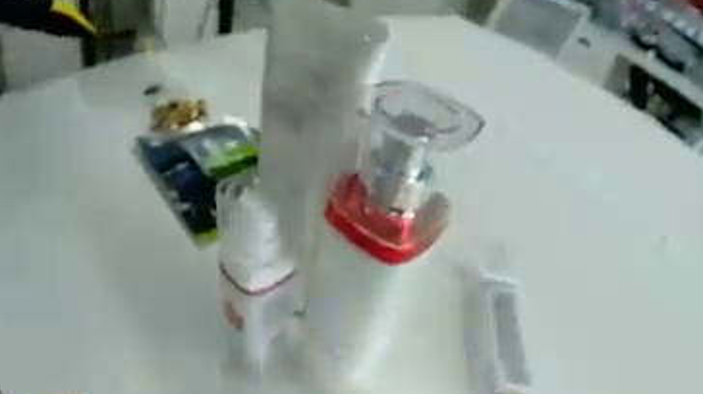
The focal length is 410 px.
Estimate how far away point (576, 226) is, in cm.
37.3
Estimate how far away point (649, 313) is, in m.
0.296
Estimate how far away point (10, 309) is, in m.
0.214
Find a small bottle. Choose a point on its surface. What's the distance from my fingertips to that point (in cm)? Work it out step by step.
Where the fingertips would meet: pixel (368, 390), depth ≈ 12.8 cm
Small bottle: pixel (255, 261), depth ≈ 15.8 cm
Ahead = object depth - fingertip depth = 15.8 - 12.8 = 3.0 cm
Right of the fingertips ≈ -4.2 cm
Down from the fingertips ≈ -4.0 cm
Straight-line distance = √(ahead² + right² + down²) = √(3.0² + (-4.2)² + (-4.0)²) = 6.5 cm
